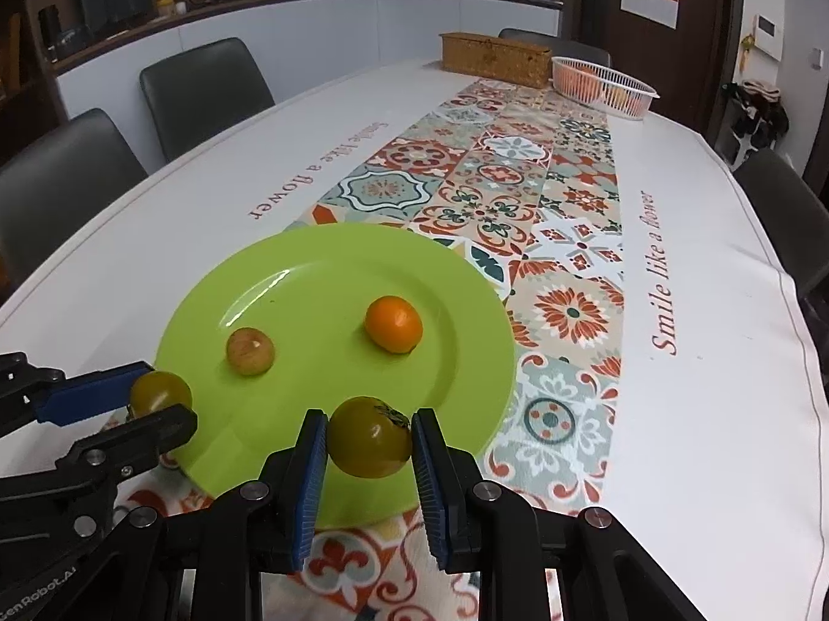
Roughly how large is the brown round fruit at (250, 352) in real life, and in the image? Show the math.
Actual span ≈ 2.7 cm
Opposite edges: (250, 328), (250, 375)
Span in the image = 375 - 328 = 47 px
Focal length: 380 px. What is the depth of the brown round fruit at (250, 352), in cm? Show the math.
Distance = focal length * actual span / span in the image = 380 * 2.7 / 47 = 21.8 cm
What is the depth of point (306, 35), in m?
1.13
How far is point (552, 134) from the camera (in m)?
0.47
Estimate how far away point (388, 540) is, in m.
0.16
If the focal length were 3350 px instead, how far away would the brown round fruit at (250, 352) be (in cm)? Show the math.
Distance = focal length * actual span / span in the image = 3350 * 2.7 / 47 = 192.4 cm
